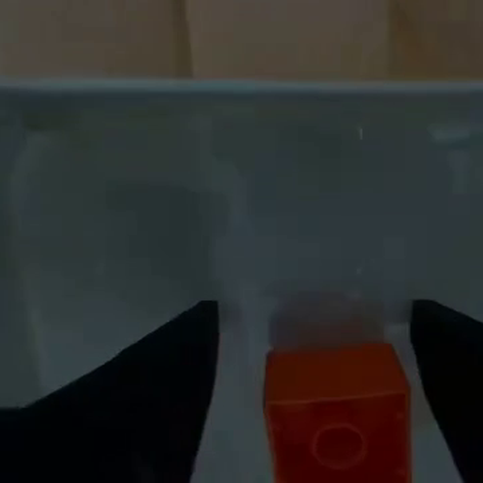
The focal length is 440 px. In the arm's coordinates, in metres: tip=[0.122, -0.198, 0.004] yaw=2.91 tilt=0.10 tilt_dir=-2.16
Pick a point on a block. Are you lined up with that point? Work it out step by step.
Block: pixel (337, 389)
Where the gripper would land: (314, 302)
Gap right in the image ≈ 0.003 m
Gap up in the image ≈ -0.012 m
Image right, in the arm's axes = (cos(yaw), sin(yaw)) = (cos(2.91), sin(2.91)) = (-0.973, 0.230)
Image up, in the arm's axes = (-sin(yaw), cos(yaw)) = (-0.230, -0.973)
Move = gap right × image right + gap up × image up = 0.003 × (-0.973, 0.230) + (-0.012) × (-0.230, -0.973) = (0.000, 0.012) m
Goal = tip + move = (0.122, -0.198) + (0.000, 0.012) = (0.122, -0.186) m
Distance to move = √(0.000² + 0.012²) = 0.012 m
Lined up (within 0.02 m)? 0.012 < 0.02, so yes
